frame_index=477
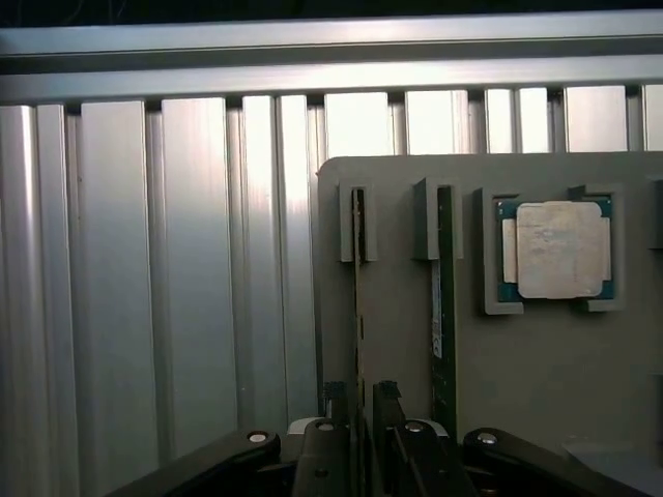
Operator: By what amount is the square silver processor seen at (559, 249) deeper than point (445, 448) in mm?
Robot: 89 mm.
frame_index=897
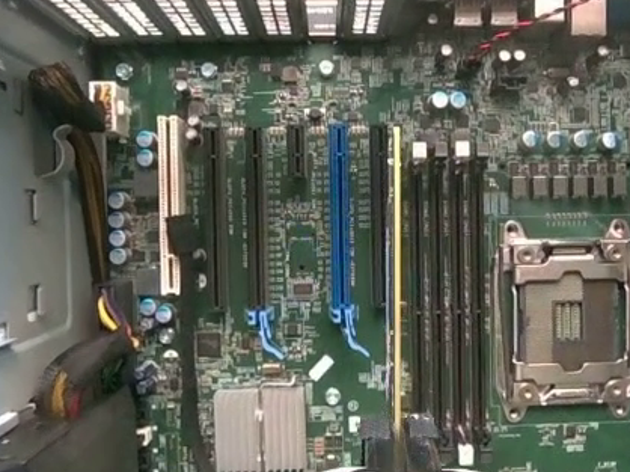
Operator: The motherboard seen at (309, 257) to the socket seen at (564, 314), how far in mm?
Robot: 133 mm.
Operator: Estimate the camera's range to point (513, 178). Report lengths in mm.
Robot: 293 mm.
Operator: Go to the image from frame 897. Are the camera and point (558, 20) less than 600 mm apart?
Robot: Yes.
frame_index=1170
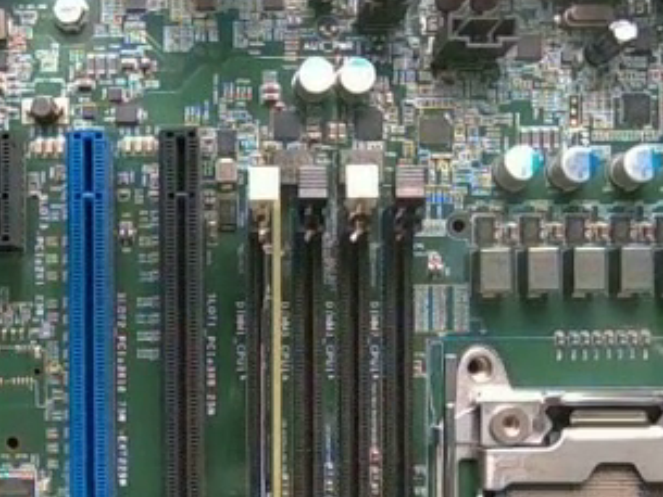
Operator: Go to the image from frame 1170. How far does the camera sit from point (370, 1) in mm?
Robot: 196 mm.
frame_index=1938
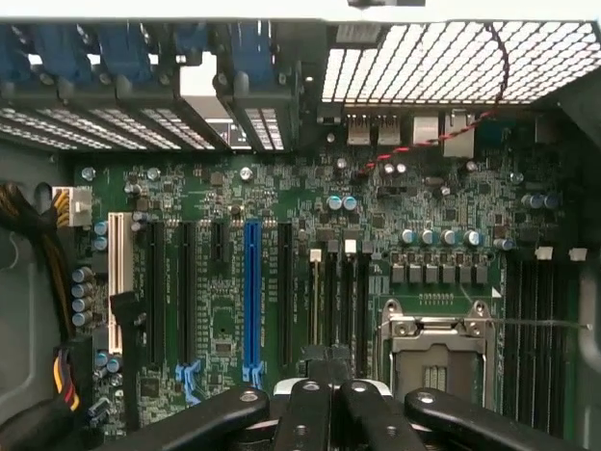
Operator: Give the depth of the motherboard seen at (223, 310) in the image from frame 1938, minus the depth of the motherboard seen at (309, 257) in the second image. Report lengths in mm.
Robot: -58 mm.
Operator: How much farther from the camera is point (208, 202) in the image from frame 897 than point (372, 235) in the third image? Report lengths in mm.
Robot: 95 mm.
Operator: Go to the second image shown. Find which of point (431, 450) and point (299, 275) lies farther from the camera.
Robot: Point (299, 275).
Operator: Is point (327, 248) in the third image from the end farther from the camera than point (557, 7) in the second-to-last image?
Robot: Yes.
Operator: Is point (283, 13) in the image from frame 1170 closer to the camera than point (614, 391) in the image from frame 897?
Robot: Yes.
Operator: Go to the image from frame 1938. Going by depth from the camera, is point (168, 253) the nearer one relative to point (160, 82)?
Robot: No.
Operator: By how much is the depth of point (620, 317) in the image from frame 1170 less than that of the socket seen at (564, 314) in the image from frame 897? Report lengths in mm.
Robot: 88 mm.
